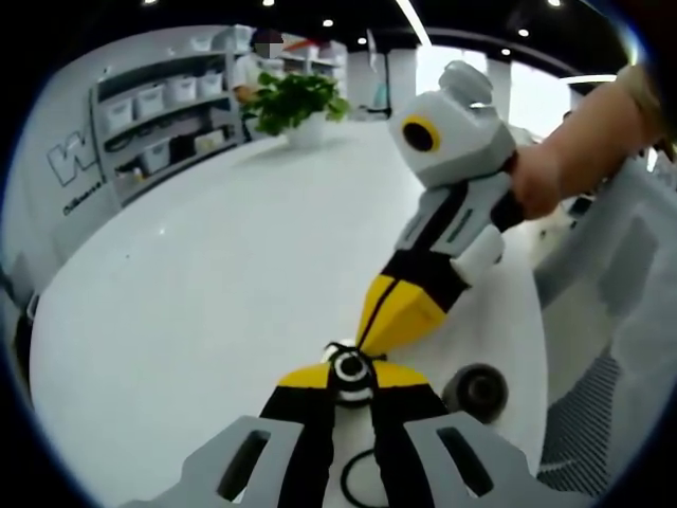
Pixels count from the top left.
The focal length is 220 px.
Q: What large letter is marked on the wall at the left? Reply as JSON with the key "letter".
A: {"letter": "W"}
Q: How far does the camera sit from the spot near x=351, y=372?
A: About 4.9 inches.
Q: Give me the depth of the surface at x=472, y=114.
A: About 3.7 inches.
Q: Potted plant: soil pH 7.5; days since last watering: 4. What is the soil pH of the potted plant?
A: pH 7.5
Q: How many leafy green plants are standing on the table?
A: One plant
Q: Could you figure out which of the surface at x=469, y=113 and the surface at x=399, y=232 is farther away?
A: The surface at x=399, y=232.
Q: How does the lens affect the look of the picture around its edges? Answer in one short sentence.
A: The wide-angle lens bends the scene and leaves the corners dark.
